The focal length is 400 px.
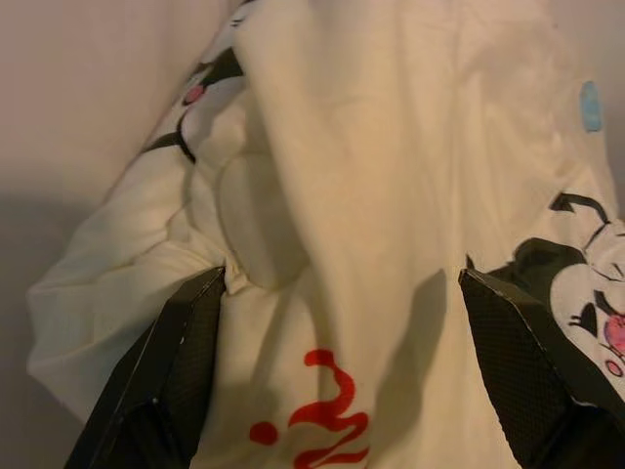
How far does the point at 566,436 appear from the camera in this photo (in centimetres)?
6.9

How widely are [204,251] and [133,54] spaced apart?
9.7 centimetres

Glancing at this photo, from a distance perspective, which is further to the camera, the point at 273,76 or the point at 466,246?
the point at 466,246

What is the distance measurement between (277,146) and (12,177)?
0.273 feet

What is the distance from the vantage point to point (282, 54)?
0.317 ft

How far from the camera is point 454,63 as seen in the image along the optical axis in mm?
145

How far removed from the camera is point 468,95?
170 mm

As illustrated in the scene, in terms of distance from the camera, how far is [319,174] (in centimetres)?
9.8

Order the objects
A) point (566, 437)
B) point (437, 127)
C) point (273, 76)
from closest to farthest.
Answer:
point (566, 437)
point (273, 76)
point (437, 127)

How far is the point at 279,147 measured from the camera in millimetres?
98

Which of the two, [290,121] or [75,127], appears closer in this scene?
[290,121]

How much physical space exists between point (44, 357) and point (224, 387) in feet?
0.139

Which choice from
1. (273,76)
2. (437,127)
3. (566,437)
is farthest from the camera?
(437,127)

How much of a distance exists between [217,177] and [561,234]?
0.684ft

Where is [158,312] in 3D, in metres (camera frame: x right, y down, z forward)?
(-0.038, 0.019, 0.095)

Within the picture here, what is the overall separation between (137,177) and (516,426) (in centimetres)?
11.2

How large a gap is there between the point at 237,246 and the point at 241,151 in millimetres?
26

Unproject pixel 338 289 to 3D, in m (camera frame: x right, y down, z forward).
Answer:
(0.004, 0.012, 0.089)

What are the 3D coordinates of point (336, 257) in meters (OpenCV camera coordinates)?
(0.004, 0.006, 0.091)

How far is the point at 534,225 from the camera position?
0.726 feet

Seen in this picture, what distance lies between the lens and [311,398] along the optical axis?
8.9cm

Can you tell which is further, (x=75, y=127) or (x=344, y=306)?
(x=75, y=127)

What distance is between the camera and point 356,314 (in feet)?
0.300
